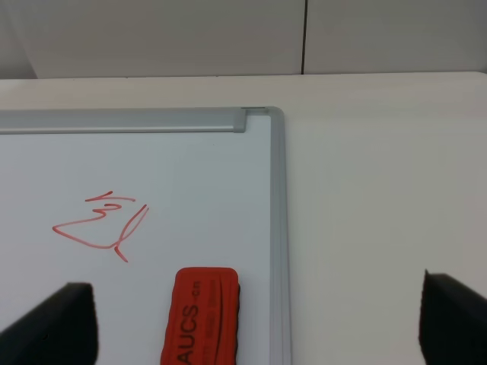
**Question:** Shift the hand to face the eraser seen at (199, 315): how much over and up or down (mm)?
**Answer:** Left: 34 mm; down: 176 mm.

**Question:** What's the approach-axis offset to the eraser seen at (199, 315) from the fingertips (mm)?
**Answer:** 217 mm.

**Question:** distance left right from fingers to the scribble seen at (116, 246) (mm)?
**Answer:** Left: 124 mm.

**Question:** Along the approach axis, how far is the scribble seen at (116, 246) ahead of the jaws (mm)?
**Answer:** 314 mm.

